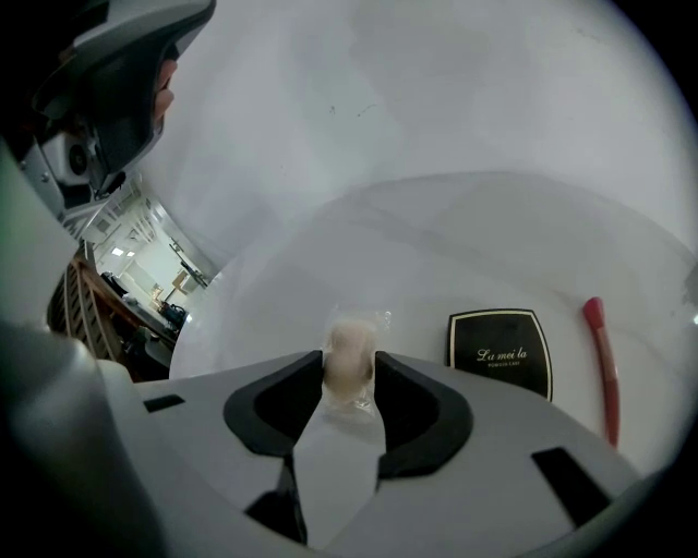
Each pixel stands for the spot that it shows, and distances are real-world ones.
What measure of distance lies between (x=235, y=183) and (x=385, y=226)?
732mm

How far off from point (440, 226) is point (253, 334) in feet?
1.012

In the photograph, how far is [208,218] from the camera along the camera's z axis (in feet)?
3.117

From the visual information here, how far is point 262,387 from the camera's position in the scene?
0.054m

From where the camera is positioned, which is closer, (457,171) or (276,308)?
(276,308)

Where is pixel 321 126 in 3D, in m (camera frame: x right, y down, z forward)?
(-0.072, -0.365, 0.325)

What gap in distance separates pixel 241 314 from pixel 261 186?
53.0 centimetres

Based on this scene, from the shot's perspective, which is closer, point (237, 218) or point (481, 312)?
point (481, 312)

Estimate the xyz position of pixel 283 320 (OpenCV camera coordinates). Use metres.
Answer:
(-0.090, 0.063, 0.208)

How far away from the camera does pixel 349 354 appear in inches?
3.86

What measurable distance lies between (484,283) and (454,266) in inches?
1.46

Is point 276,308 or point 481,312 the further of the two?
point 276,308

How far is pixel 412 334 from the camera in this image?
0.135 meters

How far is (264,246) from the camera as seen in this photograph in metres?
0.414

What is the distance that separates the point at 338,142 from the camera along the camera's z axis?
1.132ft

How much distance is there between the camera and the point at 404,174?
350 mm

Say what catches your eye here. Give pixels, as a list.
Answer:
- red stick (602, 370)
- wrapped sponge (352, 347)
- black case (500, 352)

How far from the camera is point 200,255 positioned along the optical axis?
194.1 cm
